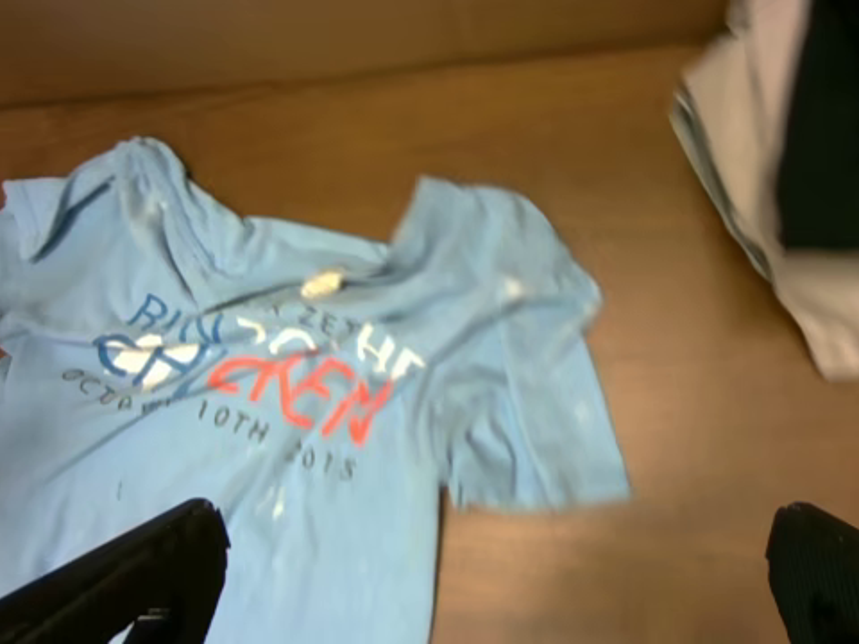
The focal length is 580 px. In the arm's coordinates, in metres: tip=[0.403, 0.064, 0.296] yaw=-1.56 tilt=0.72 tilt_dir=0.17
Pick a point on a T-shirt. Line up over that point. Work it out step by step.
T-shirt: pixel (289, 369)
Going straight down, the gripper lands at: (560, 500)
Gap right in the image ~ -0.204 m
Gap up in the image ~ 0.094 m
Image right, in the arm's axes = (cos(yaw), sin(yaw)) = (cos(-1.56), sin(-1.56)) = (0.011, -1.000)
Image up, in the arm's axes = (-sin(yaw), cos(yaw)) = (1.000, 0.011)
Move = gap right * image right + gap up * image up = -0.204 * (0.011, -1.000) + 0.094 * (1.000, 0.011) = (0.092, 0.205) m
Target = tip + move = (0.403, 0.064) + (0.092, 0.205) = (0.495, 0.269) m
Length of the move = sqrt(0.092**2 + 0.205**2) = 0.225 m
Already lined up (within 0.02 m)? 0.225 >= 0.02, so no
